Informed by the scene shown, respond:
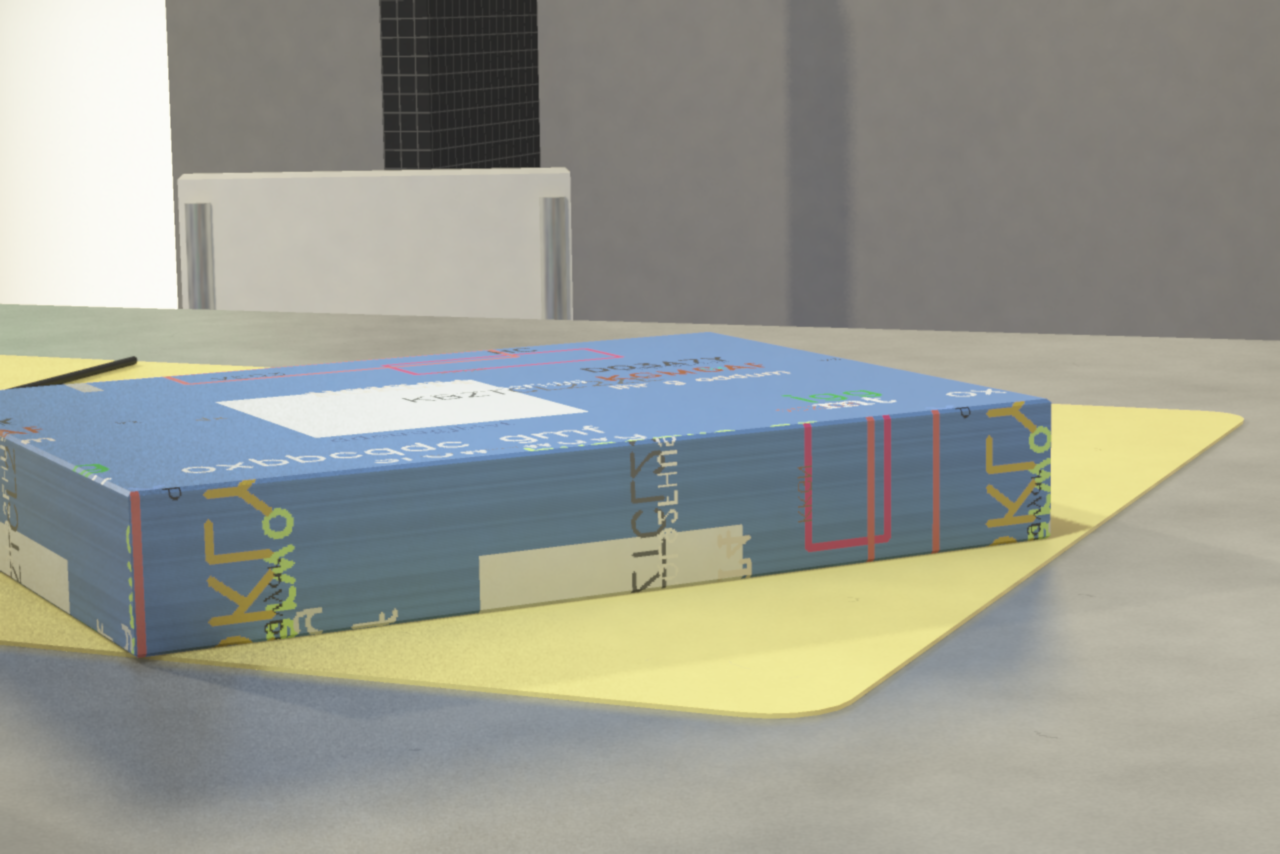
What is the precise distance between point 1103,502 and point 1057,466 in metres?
0.05

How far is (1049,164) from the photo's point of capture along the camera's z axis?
4717 mm

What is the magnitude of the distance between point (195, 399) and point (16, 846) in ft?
0.77

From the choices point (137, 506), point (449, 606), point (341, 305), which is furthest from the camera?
point (341, 305)

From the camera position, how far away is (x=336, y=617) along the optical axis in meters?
0.54

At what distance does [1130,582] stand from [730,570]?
0.275 feet

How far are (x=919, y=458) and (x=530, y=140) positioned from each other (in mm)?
3369

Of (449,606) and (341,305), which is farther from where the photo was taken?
(341,305)

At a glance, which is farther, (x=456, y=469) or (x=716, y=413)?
(x=716, y=413)

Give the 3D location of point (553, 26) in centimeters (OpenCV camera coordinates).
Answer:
(-17.3, -80.0, 549.9)

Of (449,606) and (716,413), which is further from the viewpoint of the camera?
(716,413)

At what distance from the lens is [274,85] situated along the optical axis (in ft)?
20.09

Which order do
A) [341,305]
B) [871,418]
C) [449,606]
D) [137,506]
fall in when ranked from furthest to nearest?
[341,305]
[871,418]
[449,606]
[137,506]

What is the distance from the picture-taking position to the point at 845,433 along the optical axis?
589 mm

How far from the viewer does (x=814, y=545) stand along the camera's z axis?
1.933 ft

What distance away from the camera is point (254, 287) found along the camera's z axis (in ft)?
9.73

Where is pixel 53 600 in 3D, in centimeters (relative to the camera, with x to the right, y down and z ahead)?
(-12.0, 3.6, 56.4)

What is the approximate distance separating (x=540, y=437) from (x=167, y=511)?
0.09 m

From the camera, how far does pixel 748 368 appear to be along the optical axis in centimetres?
67.1

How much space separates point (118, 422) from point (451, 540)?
9.6 centimetres

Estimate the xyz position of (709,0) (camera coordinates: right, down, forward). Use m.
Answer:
(0.131, -0.806, 5.205)

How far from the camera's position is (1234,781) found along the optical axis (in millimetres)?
432

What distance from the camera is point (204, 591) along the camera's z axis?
52.4cm
